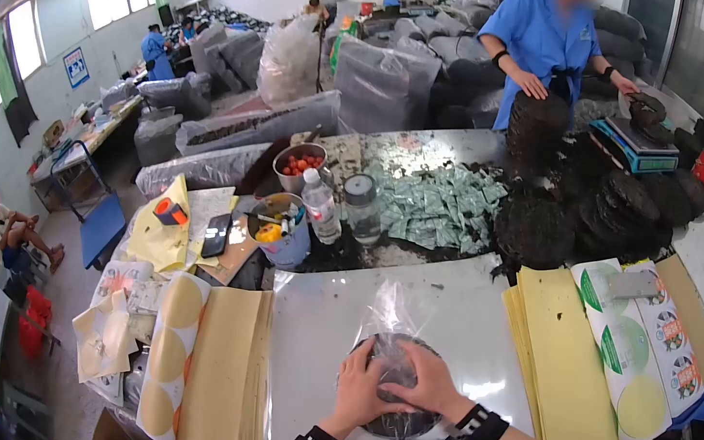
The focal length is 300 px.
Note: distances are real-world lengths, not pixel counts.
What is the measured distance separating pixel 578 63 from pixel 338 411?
4.336ft

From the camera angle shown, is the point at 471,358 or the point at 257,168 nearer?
the point at 471,358

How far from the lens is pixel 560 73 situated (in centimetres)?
83.8

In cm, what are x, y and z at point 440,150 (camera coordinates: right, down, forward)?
(30.3, -24.2, 97.2)

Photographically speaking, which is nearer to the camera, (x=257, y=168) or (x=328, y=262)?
(x=328, y=262)

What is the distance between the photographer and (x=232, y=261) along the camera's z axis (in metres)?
0.716

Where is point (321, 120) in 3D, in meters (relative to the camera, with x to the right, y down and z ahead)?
(-0.118, -0.358, 1.035)

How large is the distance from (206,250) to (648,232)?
120.2cm

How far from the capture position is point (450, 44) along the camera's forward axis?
169.3 cm

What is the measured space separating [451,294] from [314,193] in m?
0.375

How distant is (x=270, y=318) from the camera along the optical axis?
0.619 metres

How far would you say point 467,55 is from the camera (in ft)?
4.912

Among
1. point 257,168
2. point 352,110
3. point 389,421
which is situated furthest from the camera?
point 352,110

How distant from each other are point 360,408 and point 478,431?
185mm

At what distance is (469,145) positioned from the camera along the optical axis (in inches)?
38.43

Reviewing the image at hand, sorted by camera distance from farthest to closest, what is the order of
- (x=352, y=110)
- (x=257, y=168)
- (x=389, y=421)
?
(x=352, y=110)
(x=257, y=168)
(x=389, y=421)

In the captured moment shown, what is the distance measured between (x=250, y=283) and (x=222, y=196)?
1.104 ft

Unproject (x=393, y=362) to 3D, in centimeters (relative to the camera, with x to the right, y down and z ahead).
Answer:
(6.0, 22.8, 43.3)

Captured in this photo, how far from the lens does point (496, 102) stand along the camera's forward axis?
151.2 cm

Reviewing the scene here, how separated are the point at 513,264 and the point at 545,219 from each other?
145 mm

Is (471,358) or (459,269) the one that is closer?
(471,358)

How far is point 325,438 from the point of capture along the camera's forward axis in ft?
1.171

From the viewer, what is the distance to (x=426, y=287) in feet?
2.086
